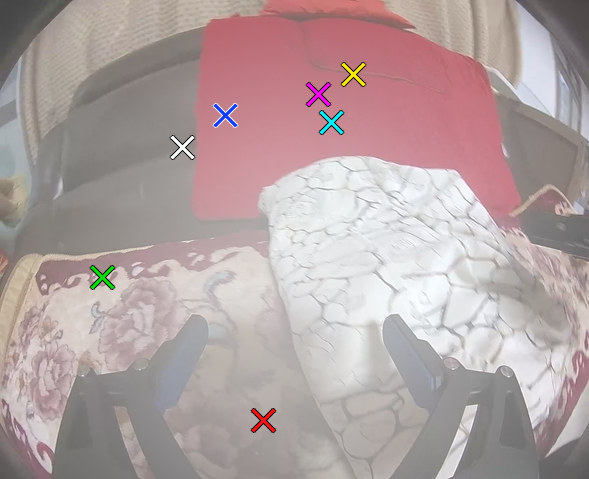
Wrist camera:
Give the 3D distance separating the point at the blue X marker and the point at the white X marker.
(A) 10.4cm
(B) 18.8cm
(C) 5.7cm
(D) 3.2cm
A
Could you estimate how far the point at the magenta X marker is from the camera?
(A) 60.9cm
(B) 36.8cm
B
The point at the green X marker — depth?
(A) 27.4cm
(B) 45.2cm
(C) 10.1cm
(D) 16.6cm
A
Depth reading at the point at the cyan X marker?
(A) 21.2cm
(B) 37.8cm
B
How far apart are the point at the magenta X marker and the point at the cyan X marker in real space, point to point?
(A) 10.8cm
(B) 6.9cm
B
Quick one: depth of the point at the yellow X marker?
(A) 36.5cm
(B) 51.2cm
A
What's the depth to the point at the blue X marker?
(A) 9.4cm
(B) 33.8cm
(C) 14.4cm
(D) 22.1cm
B
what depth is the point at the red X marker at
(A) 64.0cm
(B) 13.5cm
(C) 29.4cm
B
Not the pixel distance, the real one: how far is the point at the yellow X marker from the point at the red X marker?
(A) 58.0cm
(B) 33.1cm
A
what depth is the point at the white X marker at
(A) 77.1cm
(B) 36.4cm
B
